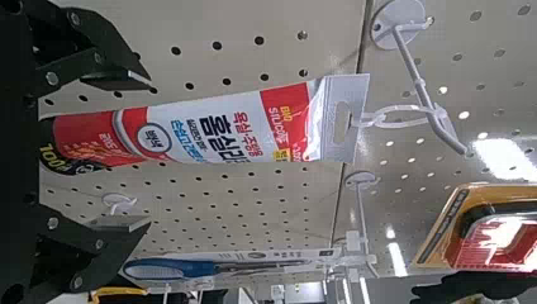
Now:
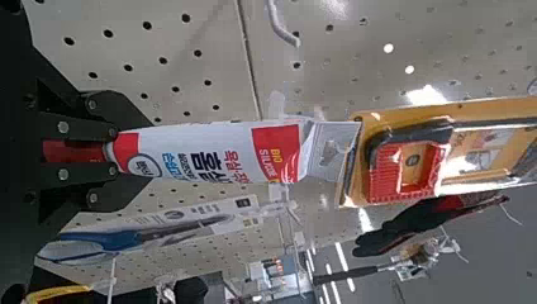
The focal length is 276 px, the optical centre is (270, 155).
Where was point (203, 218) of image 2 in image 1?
[281, 260]
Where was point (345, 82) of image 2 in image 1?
[440, 140]
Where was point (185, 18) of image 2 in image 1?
[303, 74]
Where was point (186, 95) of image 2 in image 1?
hidden
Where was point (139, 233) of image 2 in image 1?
[219, 266]
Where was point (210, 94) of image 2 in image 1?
hidden
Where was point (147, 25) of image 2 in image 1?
[265, 77]
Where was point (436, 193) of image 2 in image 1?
[530, 269]
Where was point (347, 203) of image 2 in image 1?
[426, 262]
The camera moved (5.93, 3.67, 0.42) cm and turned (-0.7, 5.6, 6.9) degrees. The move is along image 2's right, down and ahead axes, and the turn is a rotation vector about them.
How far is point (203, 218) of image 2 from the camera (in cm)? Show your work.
Same point in image 1: (281, 260)
Lens distortion: small
Without the rotation = (281, 260) rotated by (0.7, -5.6, -6.9) degrees = (266, 256)
Parallax in x = 266 - 203 = 63 px
Pixels from centre = 266 - 270 = -4 px
Depth = (focal length * move right - pixels from centre * move ahead) / parallax = (276 * 5.93 - (-4) * 0.42) / 63 = (1636.68 - (-1.68)) / 63 = 1638.36 / 63 = 26.0 cm
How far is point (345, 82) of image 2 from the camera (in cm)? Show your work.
Same point in image 1: (440, 140)
Lens distortion: small
Without the rotation = (440, 140) rotated by (0.7, -5.6, -6.9) degrees = (402, 120)
Parallax in x = 402 - 345 = 57 px
Pixels from centre = 402 - 270 = 132 px
Depth = (focal length * move right - pixels from centre * move ahead) / parallax = (276 * 5.93 - 132 * 0.42) / 57 = (1636.68 - 55.44) / 57 = 1581.24 / 57 = 27.7 cm
